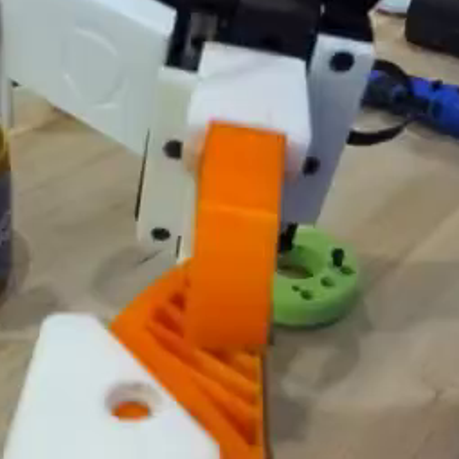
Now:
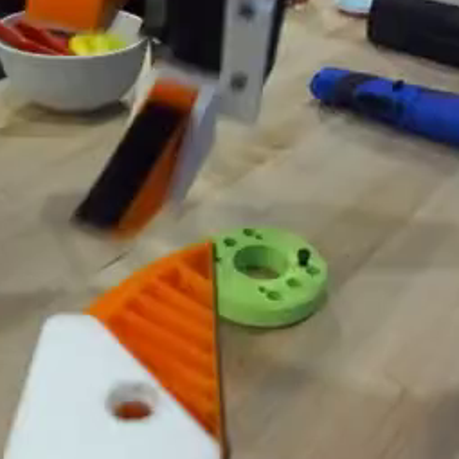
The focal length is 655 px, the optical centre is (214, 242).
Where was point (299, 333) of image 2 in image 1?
[332, 333]
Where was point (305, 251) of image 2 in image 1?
[339, 250]
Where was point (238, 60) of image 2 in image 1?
moved
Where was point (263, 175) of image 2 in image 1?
hidden
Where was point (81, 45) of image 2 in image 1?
hidden
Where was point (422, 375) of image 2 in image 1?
[456, 377]
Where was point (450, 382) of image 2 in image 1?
out of view
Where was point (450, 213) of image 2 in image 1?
out of view
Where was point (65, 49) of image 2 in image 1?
hidden
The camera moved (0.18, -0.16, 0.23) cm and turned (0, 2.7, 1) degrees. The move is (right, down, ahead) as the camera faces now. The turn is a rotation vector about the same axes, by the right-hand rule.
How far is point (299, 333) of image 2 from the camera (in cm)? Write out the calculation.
Same point in image 1: (332, 333)
Lens distortion: small
Corrected for the turn = (332, 333) rotated by (0, -2.7, -1) degrees = (302, 331)
Shift in x = 302 - 299 = 3 px, too small to triangulate
Depth: about 41.3 cm
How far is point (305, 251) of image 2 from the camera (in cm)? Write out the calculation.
Same point in image 1: (339, 250)
Lens distortion: small
Corrected for the turn = (339, 250) rotated by (0, -2.7, -1) degrees = (307, 248)
Shift in y = 248 - 251 = -3 px, too small to triangulate
Depth: about 44.6 cm
